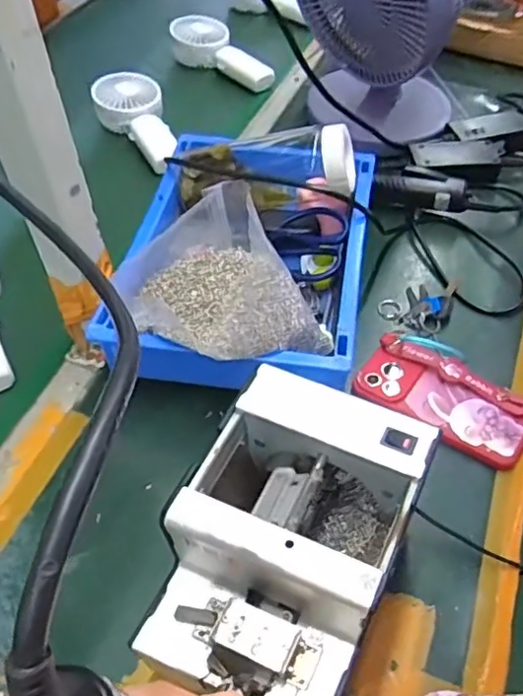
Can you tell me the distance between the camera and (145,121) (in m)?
0.82

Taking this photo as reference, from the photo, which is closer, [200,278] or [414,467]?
[414,467]

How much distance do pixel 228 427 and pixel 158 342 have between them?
0.15 m

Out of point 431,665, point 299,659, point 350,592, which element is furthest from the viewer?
point 431,665

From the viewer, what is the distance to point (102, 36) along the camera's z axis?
3.701 ft

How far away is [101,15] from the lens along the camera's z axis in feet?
3.77

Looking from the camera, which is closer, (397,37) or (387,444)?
(387,444)

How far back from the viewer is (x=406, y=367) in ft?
1.84

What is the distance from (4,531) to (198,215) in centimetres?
29.3

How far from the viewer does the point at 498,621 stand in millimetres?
411

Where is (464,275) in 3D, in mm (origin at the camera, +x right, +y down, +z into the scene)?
(228, -79, 661)

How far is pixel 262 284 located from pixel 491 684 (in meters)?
0.35

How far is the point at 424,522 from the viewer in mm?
449

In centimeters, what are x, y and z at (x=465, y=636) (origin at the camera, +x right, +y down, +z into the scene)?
(15.1, 21.5, 40.6)

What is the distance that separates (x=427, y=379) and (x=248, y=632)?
0.31m

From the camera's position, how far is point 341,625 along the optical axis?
1.101ft

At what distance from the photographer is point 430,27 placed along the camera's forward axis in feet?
2.14

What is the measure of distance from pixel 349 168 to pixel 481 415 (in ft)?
0.91

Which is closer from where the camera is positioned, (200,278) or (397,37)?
(200,278)

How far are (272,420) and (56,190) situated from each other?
24.2 centimetres

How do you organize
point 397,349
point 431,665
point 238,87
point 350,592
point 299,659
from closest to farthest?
point 350,592
point 299,659
point 431,665
point 397,349
point 238,87

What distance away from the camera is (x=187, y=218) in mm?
503

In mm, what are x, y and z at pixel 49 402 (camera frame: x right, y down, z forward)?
(-188, 53, 561)
